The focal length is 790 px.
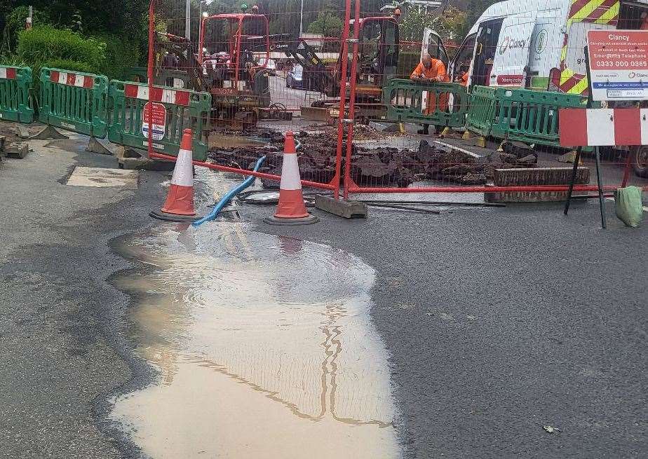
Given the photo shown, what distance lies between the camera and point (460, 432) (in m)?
3.67

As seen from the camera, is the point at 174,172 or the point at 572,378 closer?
the point at 572,378

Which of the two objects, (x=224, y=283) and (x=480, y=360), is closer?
(x=480, y=360)

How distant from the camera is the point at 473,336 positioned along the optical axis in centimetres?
500

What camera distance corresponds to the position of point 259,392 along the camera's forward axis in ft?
13.1

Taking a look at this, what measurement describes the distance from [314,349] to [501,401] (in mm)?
1159

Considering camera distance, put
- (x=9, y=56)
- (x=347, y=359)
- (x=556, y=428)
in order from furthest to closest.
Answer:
(x=9, y=56) → (x=347, y=359) → (x=556, y=428)

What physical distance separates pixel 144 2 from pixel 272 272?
23974mm

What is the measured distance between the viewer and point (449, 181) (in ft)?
37.0

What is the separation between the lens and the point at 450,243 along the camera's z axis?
759 centimetres

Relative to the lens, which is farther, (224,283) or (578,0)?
(578,0)

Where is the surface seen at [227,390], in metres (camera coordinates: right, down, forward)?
(-0.49, 0.82, 4.02)

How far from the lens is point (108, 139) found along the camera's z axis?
1305cm

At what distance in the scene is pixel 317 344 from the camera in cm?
475

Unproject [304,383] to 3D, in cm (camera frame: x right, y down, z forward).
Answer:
(-10, 81, 414)

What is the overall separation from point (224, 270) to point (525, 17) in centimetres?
1151

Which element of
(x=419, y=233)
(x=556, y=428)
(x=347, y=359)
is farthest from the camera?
(x=419, y=233)

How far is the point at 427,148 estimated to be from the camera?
12.7 m

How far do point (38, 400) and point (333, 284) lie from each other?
2695 mm

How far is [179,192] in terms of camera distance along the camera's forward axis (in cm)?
830

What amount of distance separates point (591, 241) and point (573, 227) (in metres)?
0.70

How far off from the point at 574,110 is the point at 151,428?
6.65 m

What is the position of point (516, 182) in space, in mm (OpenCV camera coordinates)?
(2434, -594, 9984)
